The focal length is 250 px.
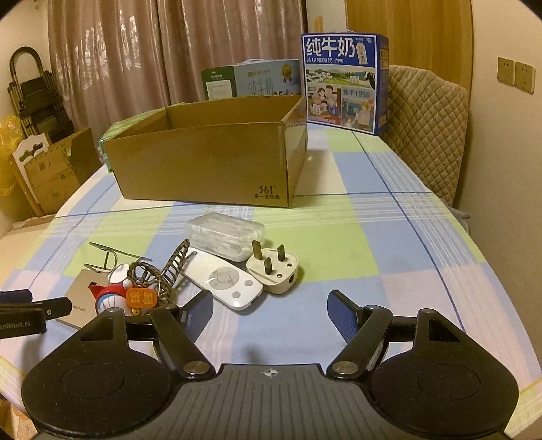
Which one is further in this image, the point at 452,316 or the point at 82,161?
the point at 82,161

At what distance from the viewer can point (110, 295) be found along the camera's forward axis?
204 mm

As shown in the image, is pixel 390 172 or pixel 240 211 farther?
pixel 390 172

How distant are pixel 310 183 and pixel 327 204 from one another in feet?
0.215

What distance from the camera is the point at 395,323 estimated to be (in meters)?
0.083

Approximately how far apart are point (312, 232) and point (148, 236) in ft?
0.781

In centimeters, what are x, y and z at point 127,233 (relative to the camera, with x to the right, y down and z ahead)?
(-22.8, -0.1, 35.9)

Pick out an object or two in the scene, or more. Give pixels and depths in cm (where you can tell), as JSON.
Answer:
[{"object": "clear plastic case", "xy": [225, 235]}, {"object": "cream three-pin plug", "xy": [274, 271], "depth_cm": 25.1}, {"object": "open cardboard box", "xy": [203, 162], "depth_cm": 35.0}, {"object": "blue milk carton", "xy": [342, 81], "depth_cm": 56.1}, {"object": "white remote control", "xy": [224, 281], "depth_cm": 24.9}]

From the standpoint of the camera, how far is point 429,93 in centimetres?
59.5

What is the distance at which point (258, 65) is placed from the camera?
52.5 centimetres

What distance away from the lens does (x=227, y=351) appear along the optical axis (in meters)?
0.202

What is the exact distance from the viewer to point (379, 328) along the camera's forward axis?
0.076m

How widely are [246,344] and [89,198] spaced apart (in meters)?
0.519

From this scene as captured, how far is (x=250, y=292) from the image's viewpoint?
236mm

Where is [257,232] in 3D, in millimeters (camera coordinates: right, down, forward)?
(-15, -2, 285)

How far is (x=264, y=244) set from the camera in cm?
31.2

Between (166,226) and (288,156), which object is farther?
(166,226)

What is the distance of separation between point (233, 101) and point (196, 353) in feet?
1.701
